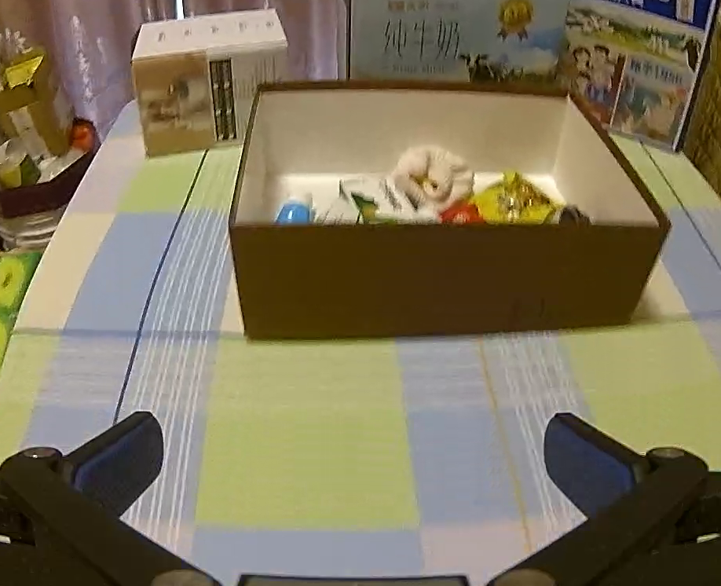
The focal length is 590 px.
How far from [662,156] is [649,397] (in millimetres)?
437

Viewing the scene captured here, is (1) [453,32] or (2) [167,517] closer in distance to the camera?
(2) [167,517]

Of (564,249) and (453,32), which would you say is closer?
(564,249)

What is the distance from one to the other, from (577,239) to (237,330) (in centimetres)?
28.7

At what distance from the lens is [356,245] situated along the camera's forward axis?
414 mm

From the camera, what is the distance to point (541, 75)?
70.0 centimetres

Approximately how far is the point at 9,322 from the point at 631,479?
0.82m

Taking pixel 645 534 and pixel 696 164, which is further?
pixel 696 164

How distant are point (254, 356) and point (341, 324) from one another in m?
0.08

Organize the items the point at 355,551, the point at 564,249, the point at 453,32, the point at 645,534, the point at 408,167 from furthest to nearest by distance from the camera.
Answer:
the point at 453,32, the point at 408,167, the point at 564,249, the point at 355,551, the point at 645,534

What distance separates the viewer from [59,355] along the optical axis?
0.46 m

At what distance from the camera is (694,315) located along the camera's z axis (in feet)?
1.68

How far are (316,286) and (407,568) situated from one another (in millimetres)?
213

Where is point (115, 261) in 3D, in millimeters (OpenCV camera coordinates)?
(-242, -30, 545)

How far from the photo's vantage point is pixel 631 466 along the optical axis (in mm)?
93

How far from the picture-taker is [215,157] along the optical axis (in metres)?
0.68

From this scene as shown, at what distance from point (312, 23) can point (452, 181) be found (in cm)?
115.9

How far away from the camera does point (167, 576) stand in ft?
0.20

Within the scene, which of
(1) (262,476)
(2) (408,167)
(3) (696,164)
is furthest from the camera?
(3) (696,164)

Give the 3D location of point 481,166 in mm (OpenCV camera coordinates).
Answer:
(139, -145, 655)

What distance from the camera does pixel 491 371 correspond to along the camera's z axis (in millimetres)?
465

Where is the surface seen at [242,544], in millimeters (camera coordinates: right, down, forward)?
(-76, 163, 351)

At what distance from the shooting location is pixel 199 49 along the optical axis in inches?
23.76
